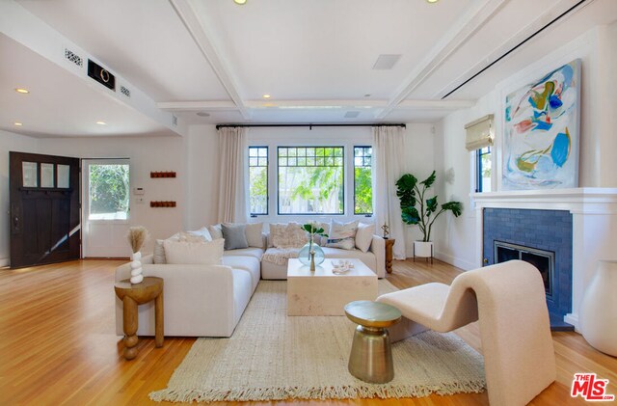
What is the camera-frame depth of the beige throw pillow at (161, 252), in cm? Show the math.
Opposite edges: (177, 232), (161, 264)
True size across the view ≈ 33.0 cm
Size in pixels = √((177 - 161)² + (264 - 232)²) = 36 px
Focal length ≈ 290 px
Distance = focal length × true size / size in pixels = 290 × 33.0 / 36 = 265.8 cm
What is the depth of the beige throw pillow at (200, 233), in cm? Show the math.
Opposite edges: (189, 230), (211, 240)
True size across the view ≈ 32.2 cm
Size in pixels = √((211 - 189)² + (240 - 230)²) = 24 px
Distance = focal length × true size / size in pixels = 290 × 32.2 / 24 = 389.1 cm
